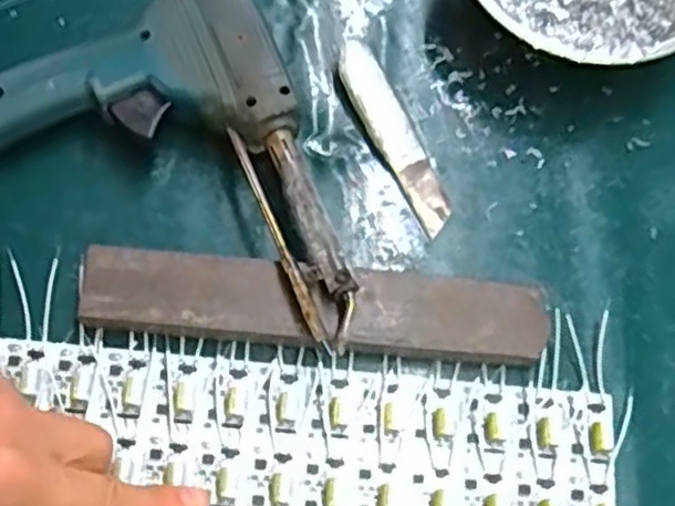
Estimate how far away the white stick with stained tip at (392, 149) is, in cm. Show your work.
Edge pixels: (343, 44), (444, 228)
Actual size ≈ 9.9 cm
Size in the image = √((444 − 343)² + (228 − 44)²) = 210 px
Focal length ≈ 770 px
Distance = focal length × actual size ÷ size in the image = 770 × 9.9 ÷ 210 = 36.3 cm
